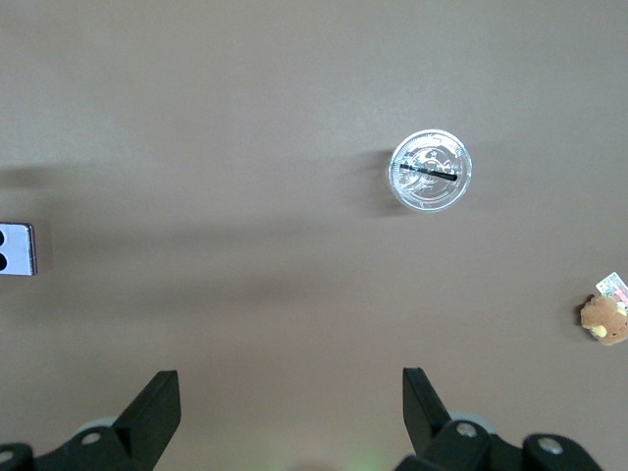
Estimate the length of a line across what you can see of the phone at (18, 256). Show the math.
True size ≈ 8.8 cm
Edges: (18, 223), (18, 275)
Size in pixels = 275 - 223 = 52 px
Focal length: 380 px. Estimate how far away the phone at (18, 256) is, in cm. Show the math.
Depth = focal length × true size / size in pixels = 380 × 8.8 / 52 = 64.3 cm
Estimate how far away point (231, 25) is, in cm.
55.5
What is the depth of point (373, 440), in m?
0.68
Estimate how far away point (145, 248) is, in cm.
62.3
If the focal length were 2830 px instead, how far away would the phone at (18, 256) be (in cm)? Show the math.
Depth = focal length × true size / size in pixels = 2830 × 8.8 / 52 = 478.9 cm
